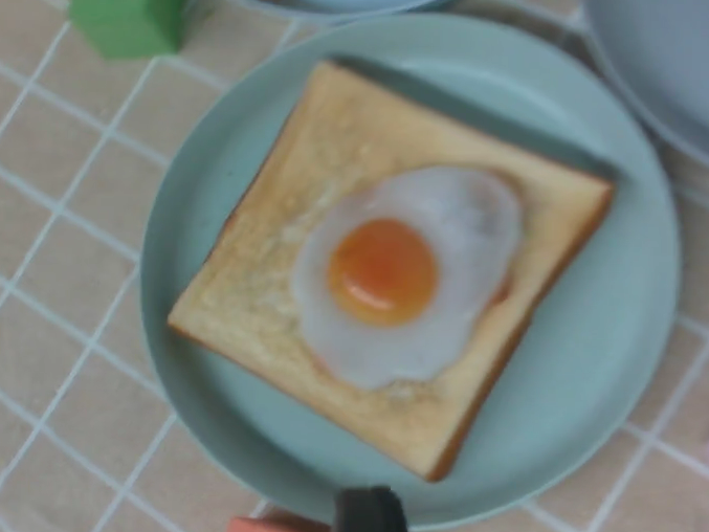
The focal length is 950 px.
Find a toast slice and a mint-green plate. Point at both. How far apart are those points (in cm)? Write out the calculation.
Toast slice: pixel (357, 137), depth ≈ 32.8 cm
Mint-green plate: pixel (464, 64), depth ≈ 34.8 cm
Offset across the image ≈ 5.2 cm
Depth offset = 34.8 - 32.8 = 2.0 cm
Straight-line distance = √(offset across the image² + depth offset²) = √(5.2² + 2.0²) = 5.6 cm
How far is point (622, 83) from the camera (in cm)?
31.9
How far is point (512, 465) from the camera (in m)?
0.317
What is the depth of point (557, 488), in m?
0.316
